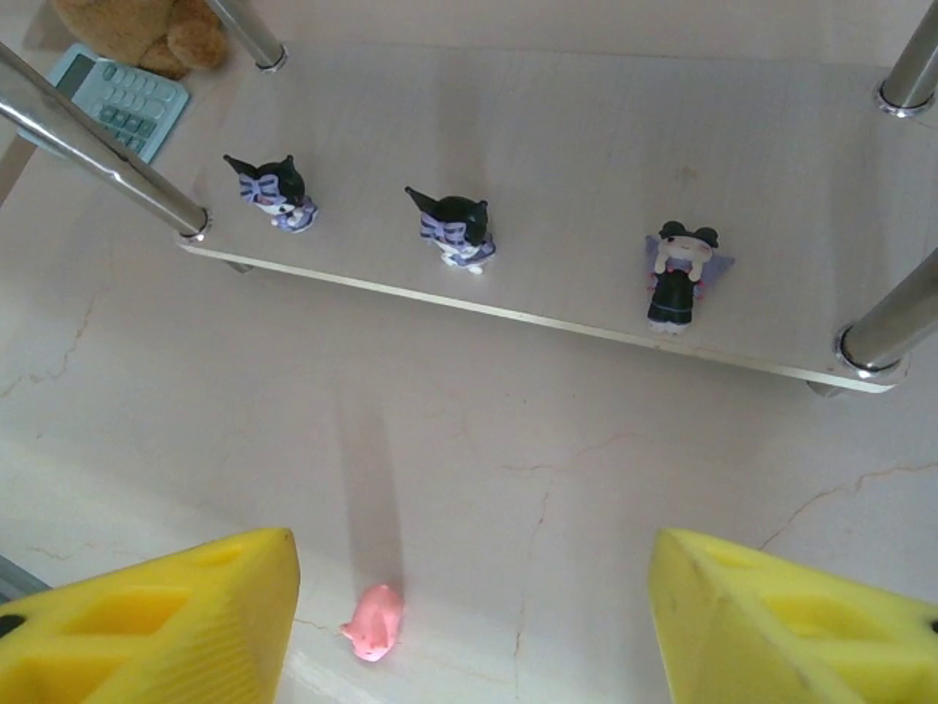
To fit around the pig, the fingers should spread 31 millimeters.
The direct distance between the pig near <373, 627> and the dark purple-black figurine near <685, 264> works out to 285 millimeters.
